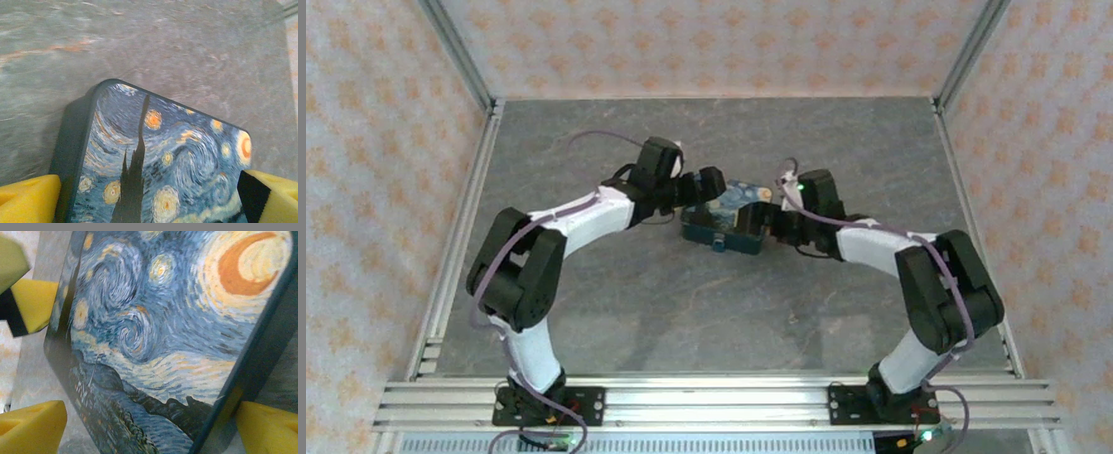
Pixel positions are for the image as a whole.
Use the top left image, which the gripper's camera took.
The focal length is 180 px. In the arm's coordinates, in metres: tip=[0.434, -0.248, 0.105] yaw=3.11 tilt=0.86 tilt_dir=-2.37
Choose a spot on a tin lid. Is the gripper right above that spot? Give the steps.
Tin lid: pixel (159, 162)
Where the gripper would land: (133, 175)
Gap right in the image ≈ 0.019 m
Gap up in the image ≈ 0.006 m
Image right, in the arm's axes = (cos(yaw), sin(yaw)) = (cos(3.11), sin(3.11)) = (-1.000, 0.032)
Image up, in the arm's axes = (-sin(yaw), cos(yaw)) = (-0.032, -1.000)
Move = gap right × image right + gap up × image up = 0.019 × (-1.000, 0.032) + 0.006 × (-0.032, -1.000) = (-0.019, -0.005) m
Target = tip + move = (0.434, -0.248) + (-0.019, -0.005) = (0.415, -0.253) m
Distance to move = √((-0.019)² + (-0.005)²) = 0.01965 m
Lined up (within 0.02 m)? 0.01965 < 0.02, so yes
